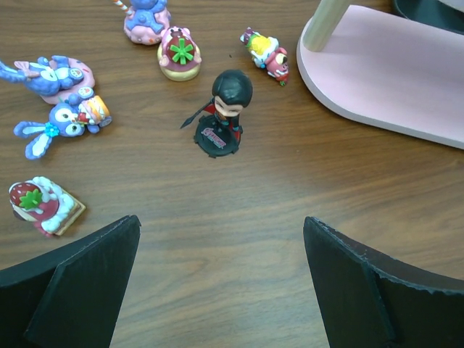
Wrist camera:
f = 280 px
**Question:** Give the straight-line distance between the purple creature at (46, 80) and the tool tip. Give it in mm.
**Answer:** 260

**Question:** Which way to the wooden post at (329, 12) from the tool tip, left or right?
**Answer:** right

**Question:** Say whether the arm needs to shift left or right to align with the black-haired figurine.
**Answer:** left

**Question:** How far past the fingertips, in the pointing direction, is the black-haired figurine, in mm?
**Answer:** 181

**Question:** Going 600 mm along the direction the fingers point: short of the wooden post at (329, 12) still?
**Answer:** No.

